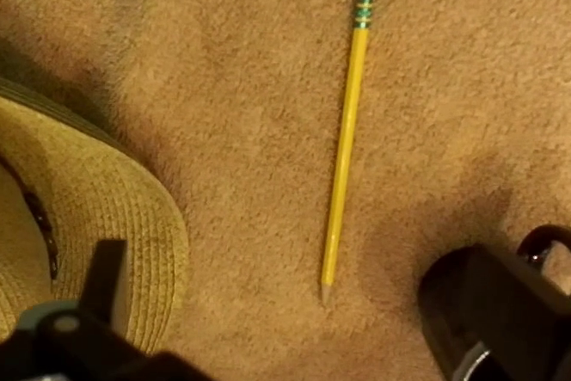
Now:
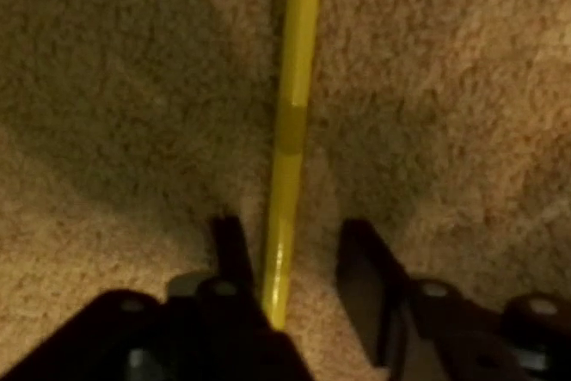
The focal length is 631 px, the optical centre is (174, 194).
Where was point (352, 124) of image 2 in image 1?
[375, 149]
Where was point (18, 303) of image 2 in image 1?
[210, 230]
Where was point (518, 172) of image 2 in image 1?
[456, 174]
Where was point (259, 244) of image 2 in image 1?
[329, 206]
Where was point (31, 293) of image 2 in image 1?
[217, 226]
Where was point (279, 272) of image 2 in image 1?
[338, 219]
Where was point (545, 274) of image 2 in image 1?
[474, 226]
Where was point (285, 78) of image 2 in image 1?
[343, 129]
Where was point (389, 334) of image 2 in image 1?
on the gripper
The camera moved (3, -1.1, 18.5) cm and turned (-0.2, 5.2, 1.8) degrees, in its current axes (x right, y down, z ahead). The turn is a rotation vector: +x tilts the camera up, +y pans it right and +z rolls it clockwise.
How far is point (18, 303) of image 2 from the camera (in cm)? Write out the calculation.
In image 1: (210, 230)
Lens distortion: small
Corrected for the turn = (210, 230) rotated by (0.2, -5.2, -1.8) degrees = (154, 228)
Shift in x = 154 − 18 = 136 px
Pixels from centre = 154 − 174 = -20 px
Depth = (focal length × move right − pixels from centre × move ahead) ÷ shift = (631 × 3 − (-20) × 18.5) ÷ 136 = (1893 − (-370)) ÷ 136 = 2263 ÷ 136 = 16.6 cm
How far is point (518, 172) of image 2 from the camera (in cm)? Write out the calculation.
In image 1: (456, 174)
Lens distortion: small
Corrected for the turn = (456, 174) rotated by (0.2, -5.2, -1.8) degrees = (389, 165)
Shift in x = 389 − 518 = -129 px
Pixels from centre = 389 − 174 = 215 px
Depth = (focal length × move right − pixels from centre × move ahead) ÷ shift = (631 × 3 − 215 × 18.5) ÷ (-129) = (1893 − 3977.5) ÷ (-129) = -2084.5 ÷ (-129) = 16.2 cm
